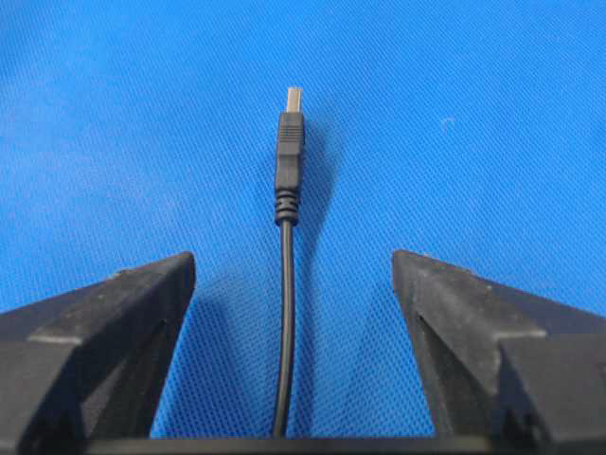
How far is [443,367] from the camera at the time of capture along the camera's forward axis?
0.127 meters

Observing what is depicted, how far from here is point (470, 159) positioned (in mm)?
194

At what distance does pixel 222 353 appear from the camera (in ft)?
0.542

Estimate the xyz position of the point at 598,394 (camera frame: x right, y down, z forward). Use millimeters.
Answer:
(39, 20, 79)

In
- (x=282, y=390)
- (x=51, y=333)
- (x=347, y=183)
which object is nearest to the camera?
(x=51, y=333)

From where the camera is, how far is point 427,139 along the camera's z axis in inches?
7.86

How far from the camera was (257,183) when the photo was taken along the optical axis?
196 millimetres

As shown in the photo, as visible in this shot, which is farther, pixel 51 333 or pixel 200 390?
pixel 200 390

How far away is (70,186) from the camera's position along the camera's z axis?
0.200 metres

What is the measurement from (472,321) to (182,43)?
17.3cm

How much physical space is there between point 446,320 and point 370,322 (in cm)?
5.1

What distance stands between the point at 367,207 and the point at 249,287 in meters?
0.044

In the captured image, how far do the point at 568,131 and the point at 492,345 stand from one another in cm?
12.7

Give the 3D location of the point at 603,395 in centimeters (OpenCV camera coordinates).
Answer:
(3.9, 2.0, 7.9)

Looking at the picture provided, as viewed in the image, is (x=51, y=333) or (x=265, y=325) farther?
(x=265, y=325)

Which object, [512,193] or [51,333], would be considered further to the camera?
[512,193]

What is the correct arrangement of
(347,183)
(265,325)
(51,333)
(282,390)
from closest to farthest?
1. (51,333)
2. (282,390)
3. (265,325)
4. (347,183)

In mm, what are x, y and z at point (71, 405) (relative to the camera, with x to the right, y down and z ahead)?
(-33, 24, 89)

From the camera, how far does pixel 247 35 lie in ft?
0.767

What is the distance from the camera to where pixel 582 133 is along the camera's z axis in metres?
0.197

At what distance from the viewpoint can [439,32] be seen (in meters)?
0.227

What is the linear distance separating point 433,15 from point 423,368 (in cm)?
15.1

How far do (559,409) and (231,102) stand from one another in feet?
0.535
